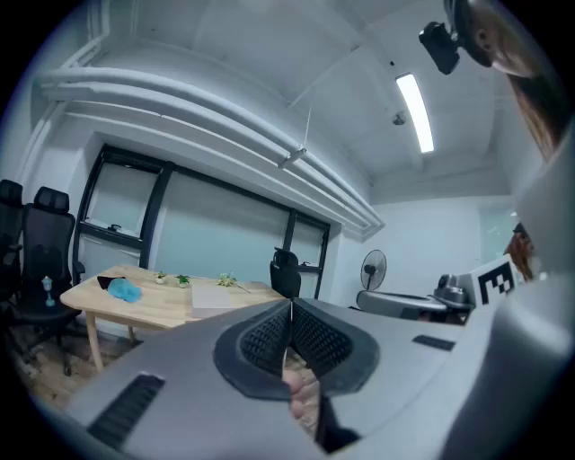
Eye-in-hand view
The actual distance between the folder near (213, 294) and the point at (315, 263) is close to 1.91 metres.
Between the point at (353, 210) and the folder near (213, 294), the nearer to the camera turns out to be the folder near (213, 294).
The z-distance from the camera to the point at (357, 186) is 2.51 metres.
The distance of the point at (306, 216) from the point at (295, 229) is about 0.29 metres.
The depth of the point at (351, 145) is 2.19 metres.
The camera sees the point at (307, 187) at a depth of 1.72 metres.
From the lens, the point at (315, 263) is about 2.35 metres away.
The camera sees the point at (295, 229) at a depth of 2.09 metres.
